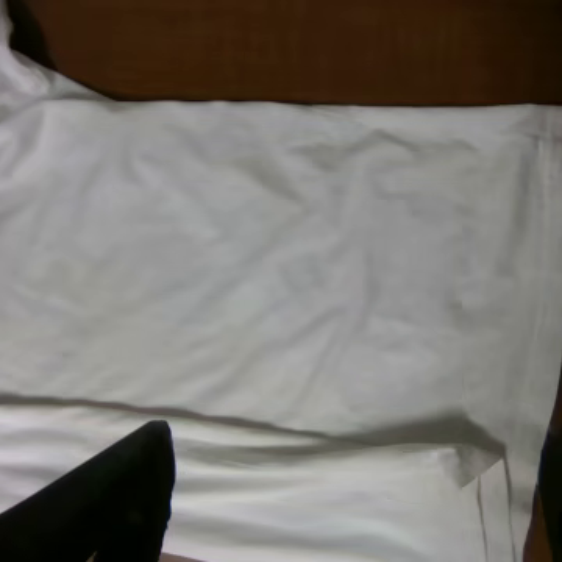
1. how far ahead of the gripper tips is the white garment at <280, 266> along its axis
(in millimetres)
It's 250 mm.
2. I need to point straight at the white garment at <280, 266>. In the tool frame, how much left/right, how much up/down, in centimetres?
Shift 5.5 cm to the left and 6.6 cm down.
